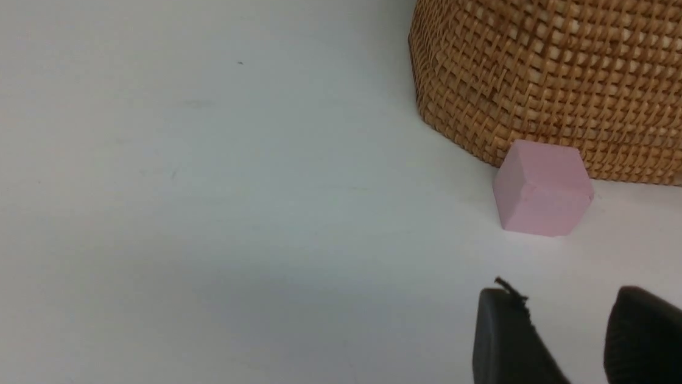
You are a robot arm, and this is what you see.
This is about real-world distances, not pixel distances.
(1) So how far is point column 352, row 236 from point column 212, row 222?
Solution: 6.6 centimetres
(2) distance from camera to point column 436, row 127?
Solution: 33.2 centimetres
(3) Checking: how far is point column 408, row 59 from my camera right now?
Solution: 38.5 centimetres
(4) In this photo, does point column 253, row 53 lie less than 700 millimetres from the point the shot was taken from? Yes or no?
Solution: yes
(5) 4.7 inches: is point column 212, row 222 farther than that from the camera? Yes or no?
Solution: yes
